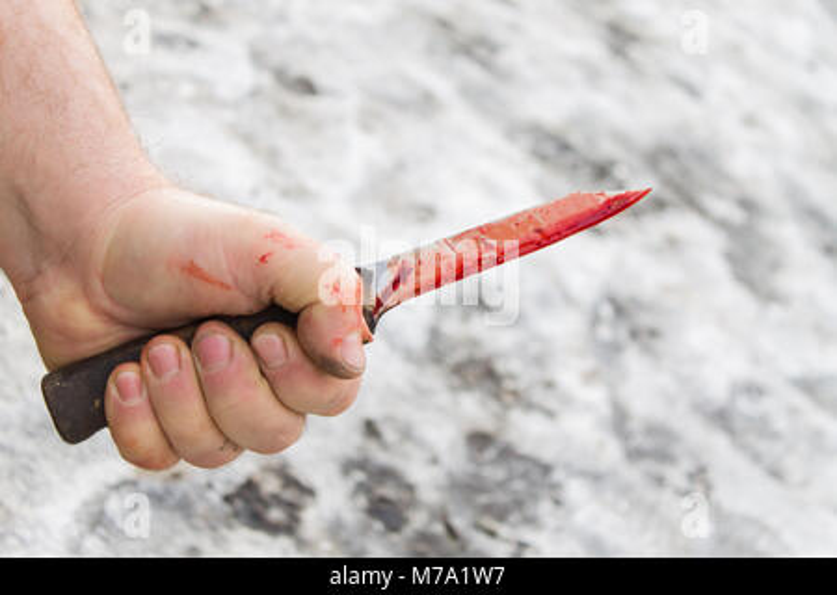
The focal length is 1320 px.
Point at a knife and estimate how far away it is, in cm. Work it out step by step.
Pixel: (376, 294)
Endpoints: (47, 406), (650, 188)
Size in the image = √((650 − 47)² + (406 − 188)²) = 641 px
Real size ≈ 22.5 cm
Depth = focal length × real size ÷ size in the image = 1320 × 22.5 ÷ 641 = 46.3 cm
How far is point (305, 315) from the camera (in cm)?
45.1
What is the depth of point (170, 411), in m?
0.471
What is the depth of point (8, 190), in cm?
51.8
